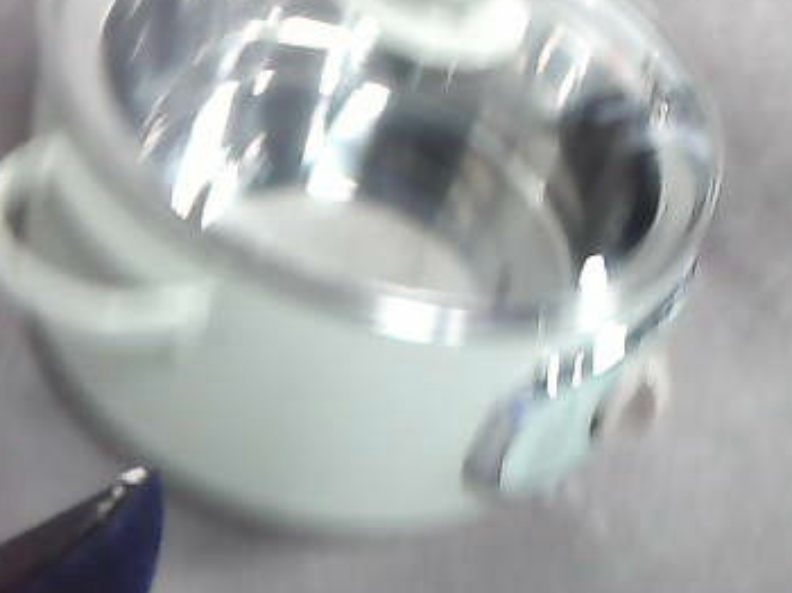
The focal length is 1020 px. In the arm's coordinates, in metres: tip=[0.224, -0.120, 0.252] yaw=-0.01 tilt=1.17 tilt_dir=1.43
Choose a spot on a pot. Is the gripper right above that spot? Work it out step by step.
Pot: pixel (340, 363)
Where the gripper would land: below the image
Offset right in the image ≈ -0.015 m
Offset up in the image ≈ 0.122 m
Image right, in the arm's axes = (cos(yaw), sin(yaw)) = (cos(-0.01), sin(-0.01)) = (1.000, -0.010)
Image up, in the arm's axes = (-sin(yaw), cos(yaw)) = (0.010, 1.000)
Move = offset right × image right + offset up × image up = -0.015 × (1.000, -0.010) + 0.122 × (0.010, 1.000) = (-0.014, 0.122) m
Target = tip + move = (0.224, -0.120) + (-0.014, 0.122) = (0.210, 0.002) m
Length of the move = √((-0.014)² + 0.122²) = 0.123 m
Lined up (within 0.02 m)? 0.123 ≥ 0.02, so no
